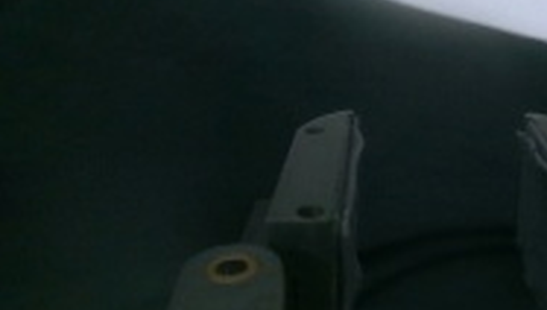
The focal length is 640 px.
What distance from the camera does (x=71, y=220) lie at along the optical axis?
209 millimetres

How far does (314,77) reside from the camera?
22.0cm

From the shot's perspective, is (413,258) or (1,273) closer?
(413,258)

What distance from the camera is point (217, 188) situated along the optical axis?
0.206 meters

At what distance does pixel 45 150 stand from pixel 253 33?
0.267ft

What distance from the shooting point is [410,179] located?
0.605 ft

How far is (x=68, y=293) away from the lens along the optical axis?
0.627ft

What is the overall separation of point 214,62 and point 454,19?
8.8 centimetres

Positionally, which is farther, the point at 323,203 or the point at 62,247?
the point at 62,247

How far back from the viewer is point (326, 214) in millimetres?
76

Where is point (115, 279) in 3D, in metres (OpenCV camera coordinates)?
(-0.044, 0.035, 0.192)

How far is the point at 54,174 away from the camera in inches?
8.76

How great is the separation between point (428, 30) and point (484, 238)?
84mm

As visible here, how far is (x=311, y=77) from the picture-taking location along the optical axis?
0.220 m

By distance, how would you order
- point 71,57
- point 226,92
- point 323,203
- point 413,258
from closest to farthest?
1. point 323,203
2. point 413,258
3. point 226,92
4. point 71,57

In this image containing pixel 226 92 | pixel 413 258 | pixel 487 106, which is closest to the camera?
pixel 413 258

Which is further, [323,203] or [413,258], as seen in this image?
[413,258]

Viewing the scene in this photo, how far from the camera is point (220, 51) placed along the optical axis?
0.238 metres

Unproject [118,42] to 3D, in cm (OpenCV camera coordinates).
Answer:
(-5.8, -4.4, 25.8)

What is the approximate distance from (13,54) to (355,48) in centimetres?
13.9

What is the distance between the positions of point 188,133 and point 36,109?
0.202ft

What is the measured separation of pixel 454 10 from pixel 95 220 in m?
0.145

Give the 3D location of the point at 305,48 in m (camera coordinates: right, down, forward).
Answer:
(0.012, -0.038, 0.228)
